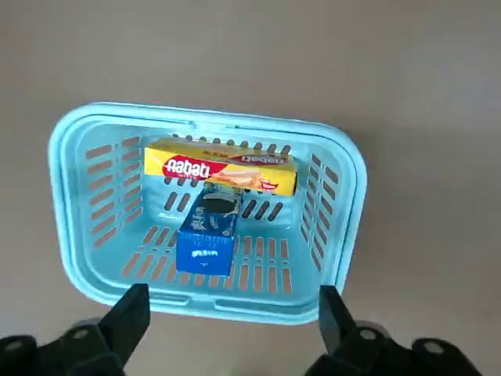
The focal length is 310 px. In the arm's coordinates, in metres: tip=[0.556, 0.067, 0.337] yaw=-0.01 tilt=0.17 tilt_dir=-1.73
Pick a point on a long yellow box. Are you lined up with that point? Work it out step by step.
Long yellow box: at (236, 166)
Going straight down, the gripper lands at: (253, 176)
Offset right in the picture ≈ -0.022 m
Offset up in the picture ≈ 0.013 m
Picture right, in the arm's axes = (cos(yaw), sin(yaw)) = (cos(-0.01), sin(-0.01)) = (1.000, -0.010)
Picture up, in the arm's axes = (-sin(yaw), cos(yaw)) = (0.010, 1.000)
Move = offset right * picture right + offset up * picture up = -0.022 * (1.000, -0.010) + 0.013 * (0.010, 1.000) = (-0.022, 0.013) m
New position = tip + move = (0.556, 0.067) + (-0.022, 0.013) = (0.534, 0.080) m
Distance to move = sqrt((-0.022)^2 + 0.013^2) = 0.026 m
Lined up (within 0.02 m)? 0.026 >= 0.02, so no
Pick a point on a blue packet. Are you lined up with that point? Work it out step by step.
Blue packet: at (206, 236)
Going straight down, the gripper lands at: (253, 176)
Offset right in the picture ≈ -0.049 m
Offset up in the picture ≈ -0.049 m
Picture right, in the arm's axes = (cos(yaw), sin(yaw)) = (cos(-0.01), sin(-0.01)) = (1.000, -0.010)
Picture up, in the arm's axes = (-sin(yaw), cos(yaw)) = (0.010, 1.000)
Move = offset right * picture right + offset up * picture up = -0.049 * (1.000, -0.010) + (-0.049) * (0.010, 1.000) = (-0.049, -0.049) m
New position = tip + move = (0.556, 0.067) + (-0.049, -0.049) = (0.507, 0.018) m
Distance to move = sqrt((-0.049)^2 + (-0.049)^2) = 0.069 m
Lined up (within 0.02 m)? 0.069 >= 0.02, so no
